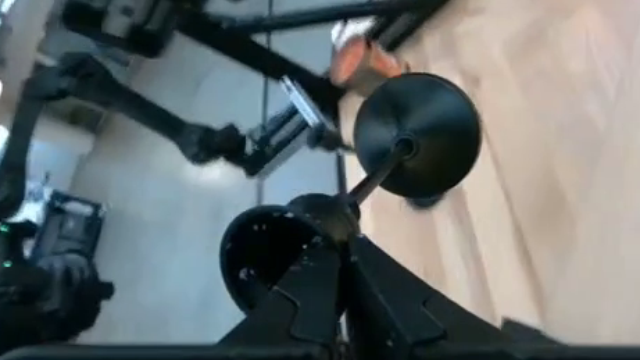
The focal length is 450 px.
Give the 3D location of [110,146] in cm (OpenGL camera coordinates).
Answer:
(-285.2, 45.1, -589.6)

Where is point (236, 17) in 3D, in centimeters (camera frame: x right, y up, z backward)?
(-12.7, 24.5, -66.6)

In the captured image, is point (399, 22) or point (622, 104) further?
point (399, 22)

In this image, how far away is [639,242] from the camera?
0.226 m

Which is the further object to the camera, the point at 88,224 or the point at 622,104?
the point at 88,224

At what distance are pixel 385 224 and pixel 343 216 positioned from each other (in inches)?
19.48

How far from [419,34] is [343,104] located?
0.178 m

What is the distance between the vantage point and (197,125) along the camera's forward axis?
871mm

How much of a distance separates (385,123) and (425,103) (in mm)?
17

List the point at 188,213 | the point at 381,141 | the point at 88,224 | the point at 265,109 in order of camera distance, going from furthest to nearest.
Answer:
1. the point at 88,224
2. the point at 188,213
3. the point at 265,109
4. the point at 381,141

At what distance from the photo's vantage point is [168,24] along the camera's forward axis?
0.239 metres

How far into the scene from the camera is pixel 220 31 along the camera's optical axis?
65.6 centimetres

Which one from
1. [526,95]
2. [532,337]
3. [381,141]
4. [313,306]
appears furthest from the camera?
[526,95]

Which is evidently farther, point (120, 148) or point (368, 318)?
point (120, 148)

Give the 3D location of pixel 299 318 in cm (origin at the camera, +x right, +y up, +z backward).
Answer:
(-0.3, -2.0, -6.5)

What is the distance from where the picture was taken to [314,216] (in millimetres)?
106

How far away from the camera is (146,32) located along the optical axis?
0.236m

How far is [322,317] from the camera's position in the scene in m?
0.065

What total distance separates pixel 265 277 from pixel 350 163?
60.4 cm

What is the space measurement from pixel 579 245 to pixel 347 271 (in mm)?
209

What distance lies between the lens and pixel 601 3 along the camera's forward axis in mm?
450

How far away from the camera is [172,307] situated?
11.285 ft

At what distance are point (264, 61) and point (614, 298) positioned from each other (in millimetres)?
591
